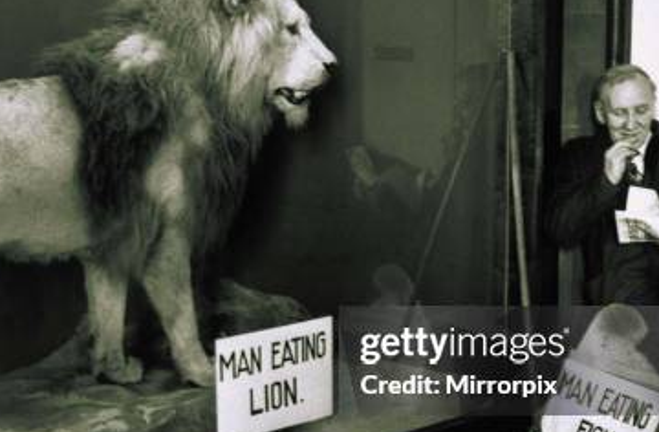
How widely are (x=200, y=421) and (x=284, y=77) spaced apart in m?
1.03

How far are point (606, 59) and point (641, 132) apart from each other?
61 centimetres

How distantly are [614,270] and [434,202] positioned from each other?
2.06 ft

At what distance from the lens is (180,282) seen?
272 cm

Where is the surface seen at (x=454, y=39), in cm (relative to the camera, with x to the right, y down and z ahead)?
(43, -60, 336)

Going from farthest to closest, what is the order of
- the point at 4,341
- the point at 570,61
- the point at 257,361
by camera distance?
the point at 570,61, the point at 257,361, the point at 4,341

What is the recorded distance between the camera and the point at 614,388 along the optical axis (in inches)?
124

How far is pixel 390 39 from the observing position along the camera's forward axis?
316 centimetres

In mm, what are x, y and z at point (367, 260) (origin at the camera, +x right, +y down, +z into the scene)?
(121, 147, 3156)

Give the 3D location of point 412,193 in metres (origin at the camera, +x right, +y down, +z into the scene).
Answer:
(0.28, -0.08, 3.30)

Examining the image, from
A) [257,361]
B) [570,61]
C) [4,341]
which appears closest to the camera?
[4,341]

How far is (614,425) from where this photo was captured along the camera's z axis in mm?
3112

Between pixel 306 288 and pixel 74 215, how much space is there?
2.69ft

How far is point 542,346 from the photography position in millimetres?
3582

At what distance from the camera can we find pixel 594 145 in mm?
3284

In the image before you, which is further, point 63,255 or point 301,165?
point 301,165

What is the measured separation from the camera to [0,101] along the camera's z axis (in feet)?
7.60

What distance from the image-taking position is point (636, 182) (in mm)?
3230

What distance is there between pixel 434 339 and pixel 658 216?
33.0 inches

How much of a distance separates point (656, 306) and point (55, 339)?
1.95m

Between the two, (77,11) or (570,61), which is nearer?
(77,11)

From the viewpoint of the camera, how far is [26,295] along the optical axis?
240 centimetres

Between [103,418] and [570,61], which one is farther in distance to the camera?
[570,61]
